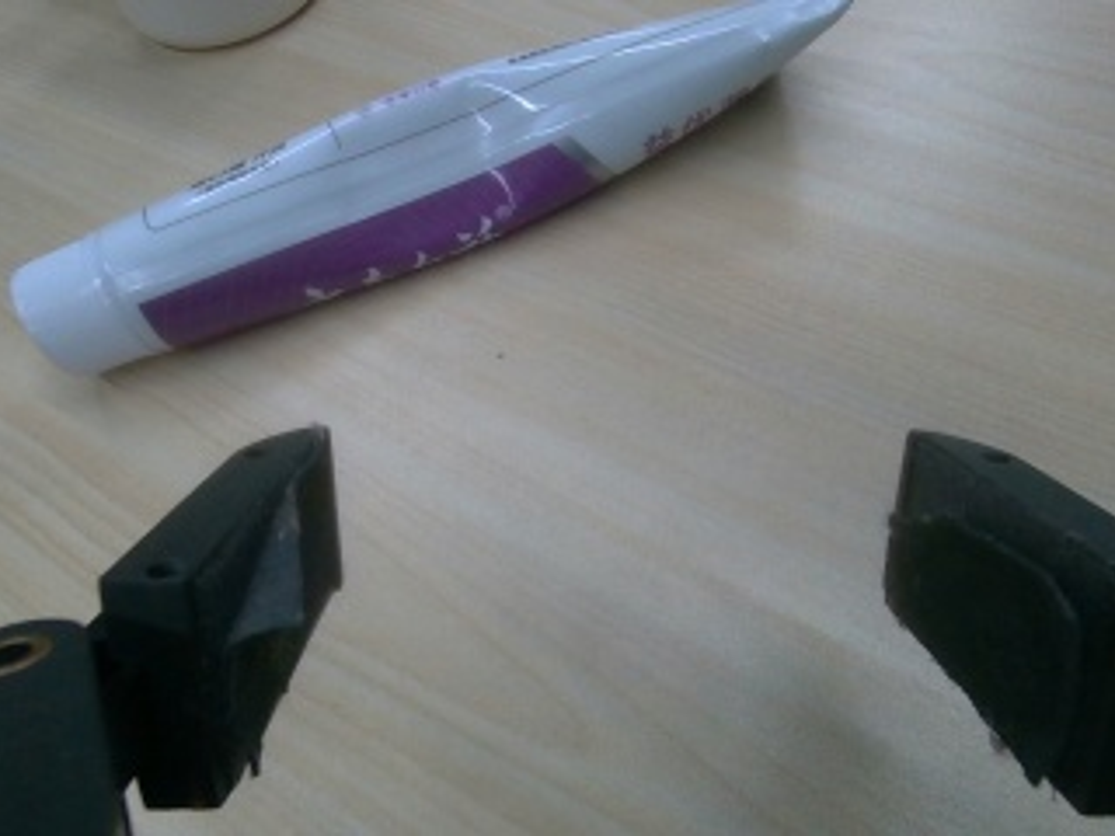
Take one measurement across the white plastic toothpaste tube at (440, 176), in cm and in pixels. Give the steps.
True size: about 3.7 cm
Endpoints: (407, 92), (469, 247)
Apparent size = sqrt((469 - 407)^2 + (247 - 92)^2) = 167 px
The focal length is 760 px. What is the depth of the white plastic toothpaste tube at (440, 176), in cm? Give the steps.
Depth = focal length * true size / apparent size = 760 * 3.7 / 167 = 16.8 cm
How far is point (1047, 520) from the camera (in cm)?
7.0
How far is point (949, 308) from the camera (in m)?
0.163
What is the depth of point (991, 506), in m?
0.077
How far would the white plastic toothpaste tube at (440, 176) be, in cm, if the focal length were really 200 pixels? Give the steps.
Depth = focal length * true size / apparent size = 200 * 3.7 / 167 = 4.4 cm
